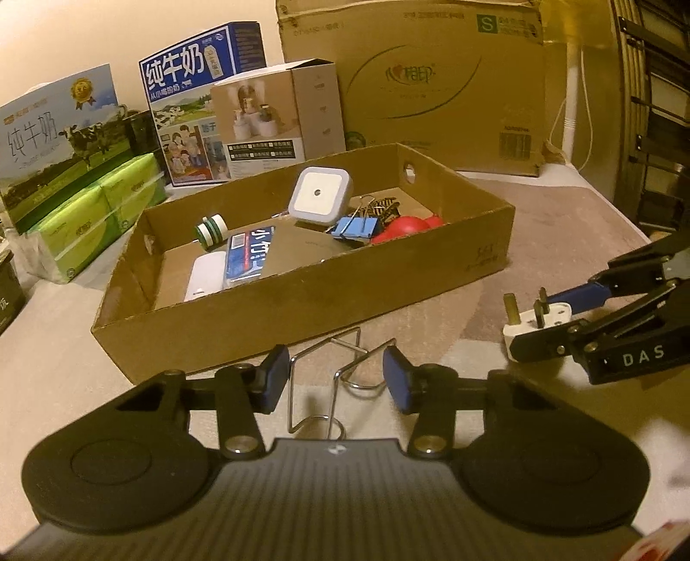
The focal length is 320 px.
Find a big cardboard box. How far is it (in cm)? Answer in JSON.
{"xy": [423, 82], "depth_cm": 39.4}
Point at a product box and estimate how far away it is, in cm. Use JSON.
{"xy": [276, 116], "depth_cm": 35.5}
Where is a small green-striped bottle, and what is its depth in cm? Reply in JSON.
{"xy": [210, 230], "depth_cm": 34.1}
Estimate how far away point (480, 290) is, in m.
0.25
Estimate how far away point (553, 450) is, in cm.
4.9
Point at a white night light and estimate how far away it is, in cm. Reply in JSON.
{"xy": [319, 194], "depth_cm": 34.6}
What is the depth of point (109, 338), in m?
0.17
